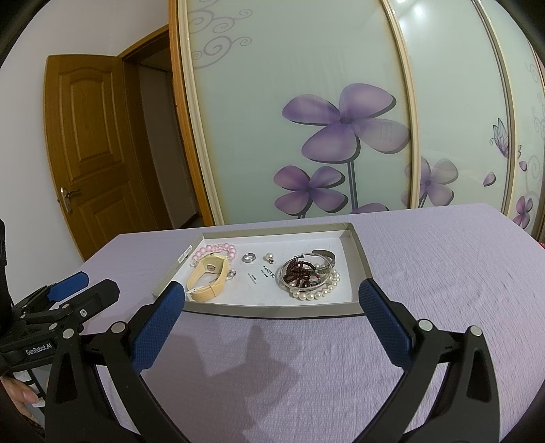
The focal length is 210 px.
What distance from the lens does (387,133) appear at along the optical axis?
0.639 meters

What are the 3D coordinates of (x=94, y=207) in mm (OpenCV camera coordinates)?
(-1195, -89, 1032)

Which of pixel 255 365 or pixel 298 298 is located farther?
pixel 298 298

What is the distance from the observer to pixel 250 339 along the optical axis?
206 mm

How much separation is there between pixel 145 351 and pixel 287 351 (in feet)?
0.534

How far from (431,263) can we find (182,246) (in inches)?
19.00

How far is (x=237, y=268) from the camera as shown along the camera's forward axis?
0.333m

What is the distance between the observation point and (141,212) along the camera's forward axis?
1.520 m

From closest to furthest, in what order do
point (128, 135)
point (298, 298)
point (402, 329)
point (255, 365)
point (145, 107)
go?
point (402, 329) → point (255, 365) → point (298, 298) → point (128, 135) → point (145, 107)

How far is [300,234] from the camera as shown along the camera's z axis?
38.1 cm

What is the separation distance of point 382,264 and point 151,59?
2417mm

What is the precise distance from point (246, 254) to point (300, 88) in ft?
1.943

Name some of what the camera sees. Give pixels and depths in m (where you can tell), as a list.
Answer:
- yellow watch (209, 275): 0.325 m
- silver ring (248, 257)
- small card (262, 274): 0.312 m
- lilac cloth (425, 272): 0.238 m
- silver bangle (323, 253)
- shallow grey tray (272, 311): 0.220 m

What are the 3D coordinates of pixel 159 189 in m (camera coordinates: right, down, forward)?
(-1.089, -0.306, 1.805)

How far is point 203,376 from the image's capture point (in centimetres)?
16.3

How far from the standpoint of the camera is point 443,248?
0.269 meters

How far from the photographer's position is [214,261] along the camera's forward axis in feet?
1.029

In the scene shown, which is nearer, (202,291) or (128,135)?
(202,291)
